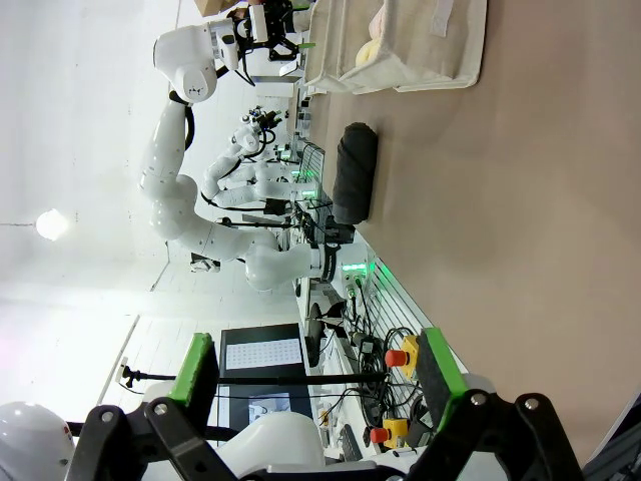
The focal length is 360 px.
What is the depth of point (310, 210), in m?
2.29
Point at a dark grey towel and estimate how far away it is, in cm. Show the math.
Position in the image: (356, 170)
Edge pixels: (349, 225), (360, 122)
Apparent size = sqrt((360 - 349)^2 + (225 - 122)^2) = 104 px
Real size: about 21.6 cm
Distance = focal length * real size / apparent size = 360 * 21.6 / 104 = 74.8 cm
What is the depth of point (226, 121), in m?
4.61
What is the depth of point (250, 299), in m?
4.65
